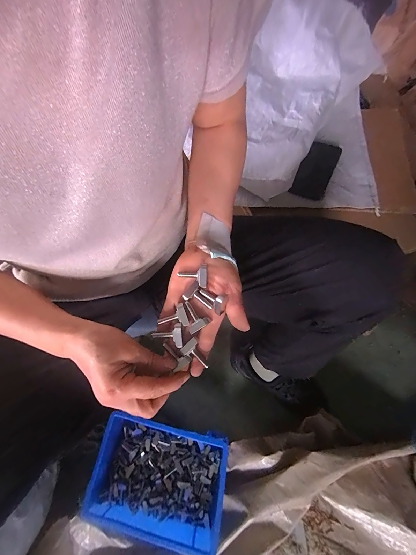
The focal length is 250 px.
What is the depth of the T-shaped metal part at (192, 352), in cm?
27.4
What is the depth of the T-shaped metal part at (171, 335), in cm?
27.6
